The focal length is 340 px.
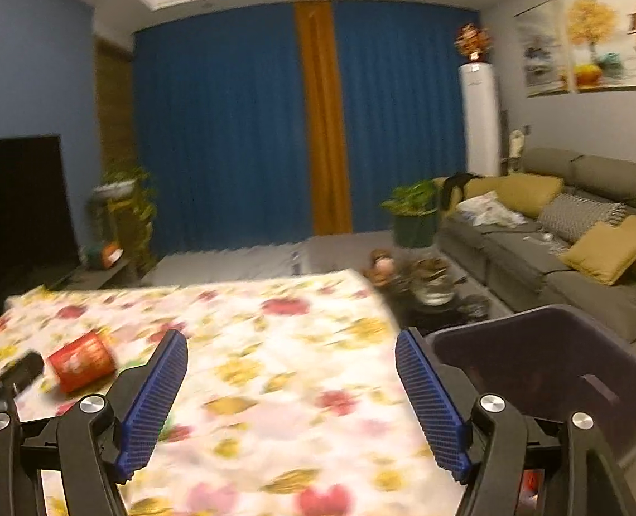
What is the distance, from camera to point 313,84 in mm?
2911

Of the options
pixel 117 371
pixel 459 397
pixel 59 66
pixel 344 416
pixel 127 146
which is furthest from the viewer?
pixel 127 146

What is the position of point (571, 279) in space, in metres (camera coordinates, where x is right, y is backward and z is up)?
(1.157, -1.261, -0.104)

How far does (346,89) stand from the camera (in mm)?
2934

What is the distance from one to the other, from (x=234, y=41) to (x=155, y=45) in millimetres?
811

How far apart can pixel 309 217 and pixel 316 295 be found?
2738 millimetres

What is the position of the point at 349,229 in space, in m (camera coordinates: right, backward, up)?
(0.305, -3.323, 0.271)

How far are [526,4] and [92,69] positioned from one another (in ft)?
12.046

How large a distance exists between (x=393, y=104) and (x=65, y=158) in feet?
9.147

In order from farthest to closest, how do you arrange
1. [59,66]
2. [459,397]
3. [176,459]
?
[59,66] → [176,459] → [459,397]

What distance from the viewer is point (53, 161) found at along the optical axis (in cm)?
141.4

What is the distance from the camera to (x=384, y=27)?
2.757 meters

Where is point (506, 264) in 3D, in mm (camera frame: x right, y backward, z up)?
(1053, -1725, -41)

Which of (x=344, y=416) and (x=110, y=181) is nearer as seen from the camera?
(x=344, y=416)

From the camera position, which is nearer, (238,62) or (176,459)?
(176,459)

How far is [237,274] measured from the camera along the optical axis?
2.668 metres

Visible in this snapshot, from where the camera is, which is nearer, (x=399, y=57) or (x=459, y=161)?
(x=399, y=57)

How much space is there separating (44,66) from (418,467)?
250.6cm

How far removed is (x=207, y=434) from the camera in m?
0.286

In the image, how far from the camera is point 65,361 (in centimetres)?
31.3

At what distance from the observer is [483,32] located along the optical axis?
8.454ft

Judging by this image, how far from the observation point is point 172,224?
10.439ft

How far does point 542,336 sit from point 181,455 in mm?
418
